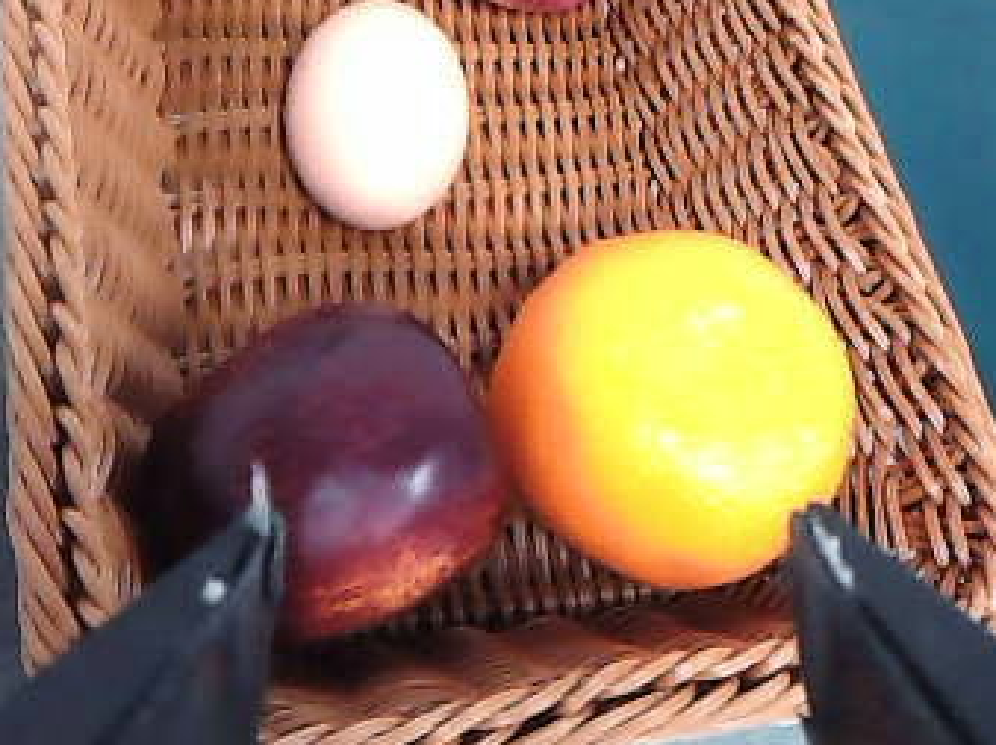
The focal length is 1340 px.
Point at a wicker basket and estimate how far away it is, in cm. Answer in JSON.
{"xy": [696, 98], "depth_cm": 36.3}
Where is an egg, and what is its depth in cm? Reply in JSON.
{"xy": [375, 113], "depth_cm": 30.8}
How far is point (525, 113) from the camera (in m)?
0.368
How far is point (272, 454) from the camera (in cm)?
23.9
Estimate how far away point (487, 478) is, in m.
0.254
